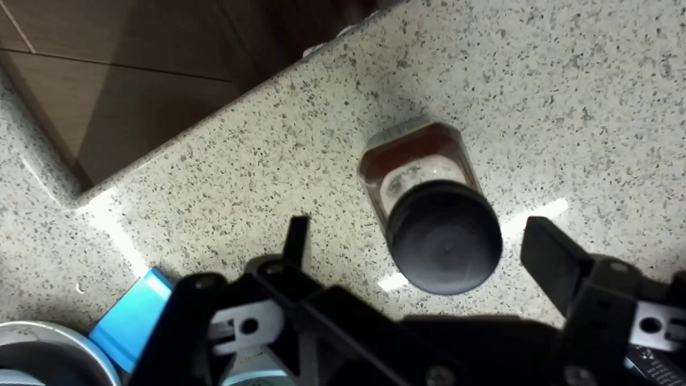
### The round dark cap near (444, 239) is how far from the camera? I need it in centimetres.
13.7 centimetres

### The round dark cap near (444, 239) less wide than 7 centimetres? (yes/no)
yes

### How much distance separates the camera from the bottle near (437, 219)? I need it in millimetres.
137 millimetres

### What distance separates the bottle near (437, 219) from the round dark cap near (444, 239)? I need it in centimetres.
0.8 centimetres

